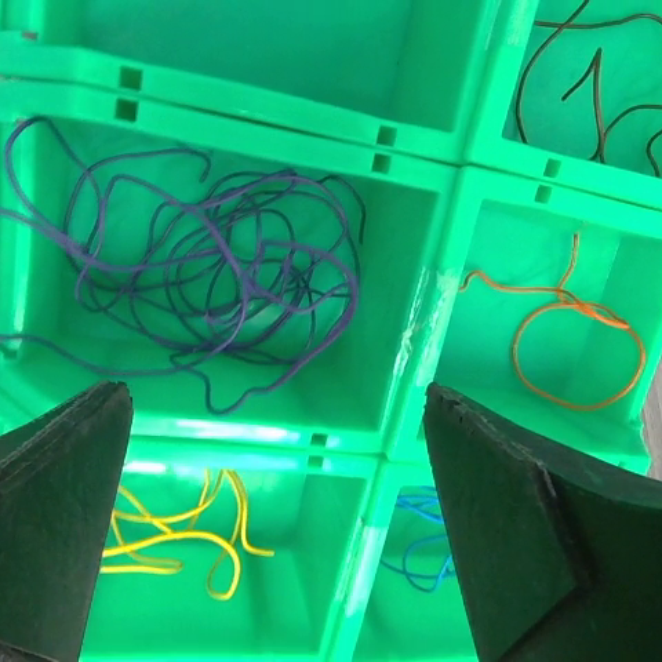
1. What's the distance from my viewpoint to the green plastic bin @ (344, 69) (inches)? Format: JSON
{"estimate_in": 10.0}
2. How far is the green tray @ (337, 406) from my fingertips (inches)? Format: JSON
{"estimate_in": 3.9}
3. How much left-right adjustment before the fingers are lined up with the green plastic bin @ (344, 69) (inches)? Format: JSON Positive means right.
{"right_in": 1.2}
